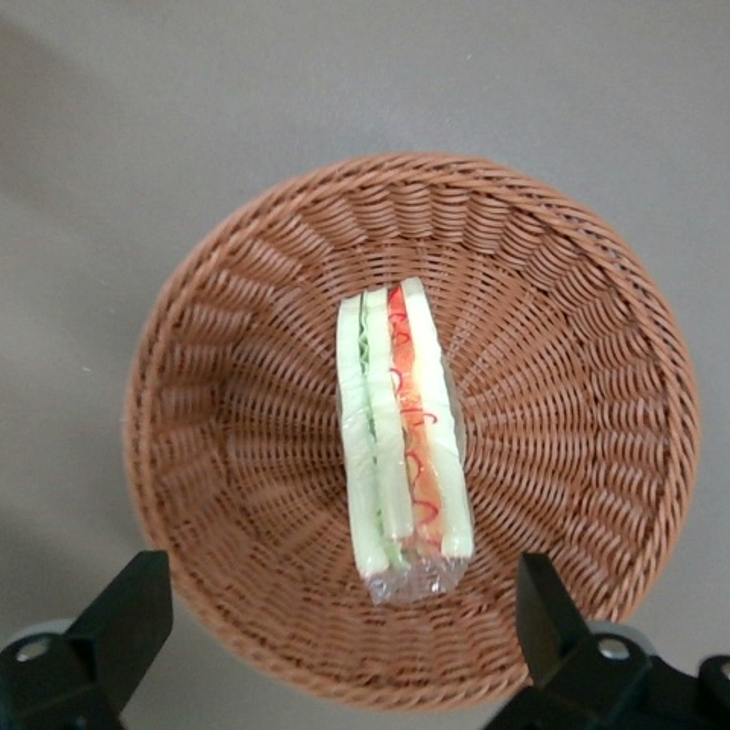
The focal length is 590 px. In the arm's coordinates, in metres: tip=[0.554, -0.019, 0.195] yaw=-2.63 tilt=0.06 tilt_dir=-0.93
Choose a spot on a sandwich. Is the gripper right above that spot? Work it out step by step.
Sandwich: pixel (403, 441)
Where the gripper would land: (363, 478)
Error right in the picture ≈ 0.017 m
Error up in the picture ≈ 0.014 m
Picture right, in the arm's axes = (cos(yaw), sin(yaw)) = (cos(-2.63), sin(-2.63)) = (-0.872, -0.490)
Picture up, in the arm's axes = (-sin(yaw), cos(yaw)) = (0.490, -0.872)
Move = error right × picture right + error up × picture up = 0.017 × (-0.872, -0.490) + 0.014 × (0.490, -0.872) = (-0.008, -0.021) m
Target = tip + move = (0.554, -0.019) + (-0.008, -0.021) = (0.546, -0.040) m
Length of the move = √((-0.008)² + (-0.021)²) = 0.022 m
Lined up (within 0.02 m)? 0.022 ≥ 0.02, so no
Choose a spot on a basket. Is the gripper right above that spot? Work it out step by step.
Basket: pixel (571, 350)
Where the gripper would land: (363, 478)
Error right in the picture ≈ 0.114 m
Error up in the picture ≈ 0.045 m
Picture right, in the arm's axes = (cos(yaw), sin(yaw)) = (cos(-2.63), sin(-2.63)) = (-0.872, -0.490)
Picture up, in the arm's axes = (-sin(yaw), cos(yaw)) = (0.490, -0.872)
Move = error right × picture right + error up × picture up = 0.114 × (-0.872, -0.490) + 0.045 × (0.490, -0.872) = (-0.077, -0.095) m
Target = tip + move = (0.554, -0.019) + (-0.077, -0.095) = (0.477, -0.114) m
Length of the move = √((-0.077)² + (-0.095)²) = 0.122 m
Lined up (within 0.02 m)? 0.122 ≥ 0.02, so no
